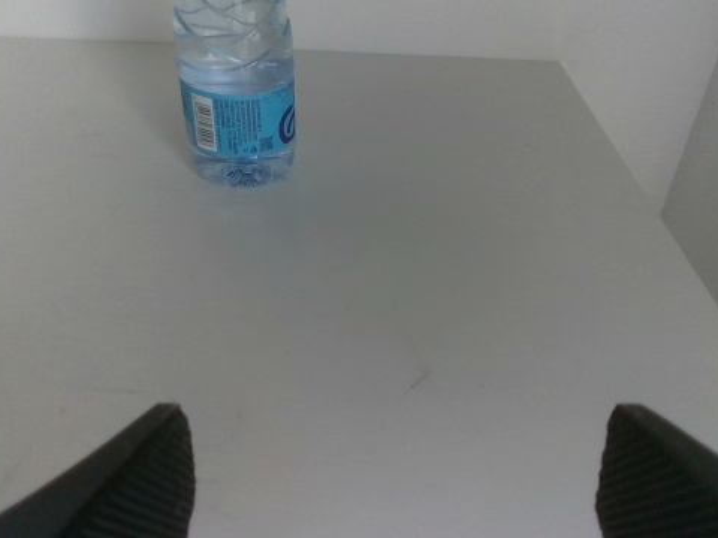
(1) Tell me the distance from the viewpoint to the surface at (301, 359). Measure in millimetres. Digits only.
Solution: 307
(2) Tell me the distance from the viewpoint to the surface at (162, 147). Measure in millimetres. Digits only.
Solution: 460
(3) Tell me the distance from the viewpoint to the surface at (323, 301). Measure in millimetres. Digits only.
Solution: 340
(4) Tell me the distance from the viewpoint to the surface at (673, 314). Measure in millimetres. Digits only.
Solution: 349
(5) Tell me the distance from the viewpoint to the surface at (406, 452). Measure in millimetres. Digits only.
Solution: 267
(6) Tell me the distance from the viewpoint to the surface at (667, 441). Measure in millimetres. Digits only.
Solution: 99
